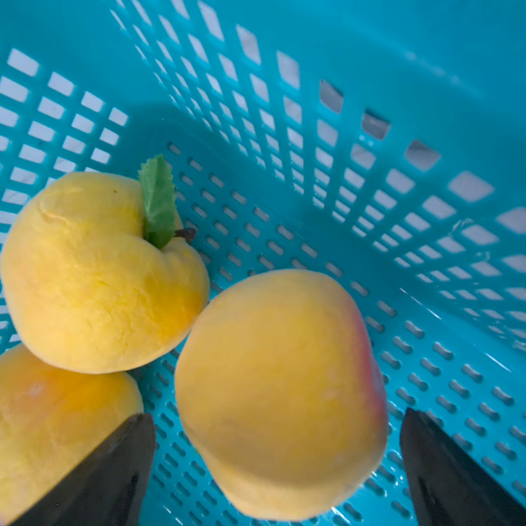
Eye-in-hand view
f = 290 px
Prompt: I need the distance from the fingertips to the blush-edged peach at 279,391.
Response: 0.018 meters.

